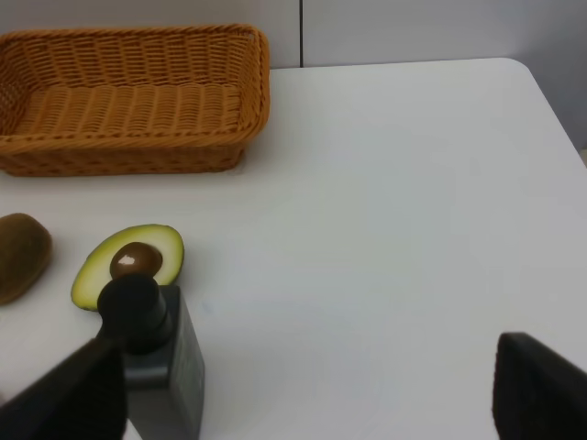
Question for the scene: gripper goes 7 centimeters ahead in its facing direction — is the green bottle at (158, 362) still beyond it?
yes
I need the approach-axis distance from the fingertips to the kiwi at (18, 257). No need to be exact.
0.31 meters
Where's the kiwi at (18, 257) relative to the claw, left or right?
left
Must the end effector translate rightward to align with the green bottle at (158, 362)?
no
